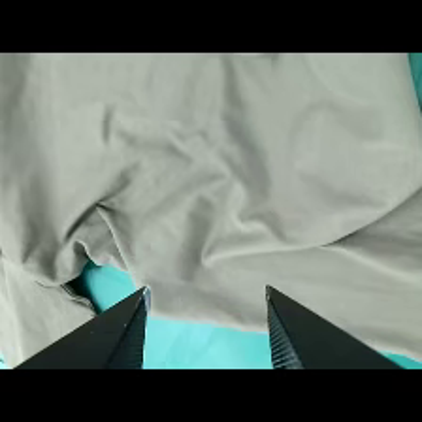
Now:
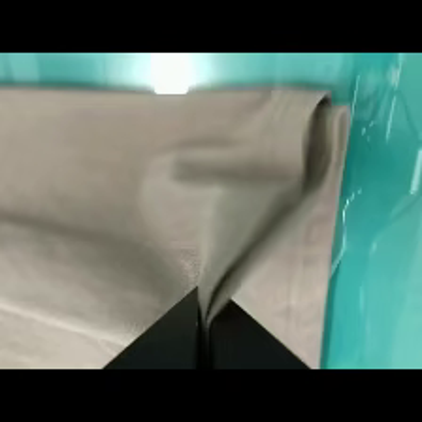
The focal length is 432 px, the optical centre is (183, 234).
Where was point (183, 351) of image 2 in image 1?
on the gripper
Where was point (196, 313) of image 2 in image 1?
on the gripper
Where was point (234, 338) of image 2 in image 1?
on the gripper
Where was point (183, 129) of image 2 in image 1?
out of view
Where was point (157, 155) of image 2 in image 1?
out of view
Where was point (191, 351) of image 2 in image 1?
on the gripper
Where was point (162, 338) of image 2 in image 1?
on the gripper
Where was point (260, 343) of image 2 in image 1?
on the gripper
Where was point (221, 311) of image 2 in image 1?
on the gripper
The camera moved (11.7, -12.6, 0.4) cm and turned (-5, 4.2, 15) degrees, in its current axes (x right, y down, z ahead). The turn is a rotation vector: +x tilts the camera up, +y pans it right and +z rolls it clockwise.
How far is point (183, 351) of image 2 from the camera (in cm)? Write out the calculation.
In image 1: it moves with the camera, so can't triangulate
Depth by eye ~ 11.6 cm
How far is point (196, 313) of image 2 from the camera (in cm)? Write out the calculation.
In image 1: it moves with the camera, so can't triangulate
Depth by eye ~ 14.1 cm
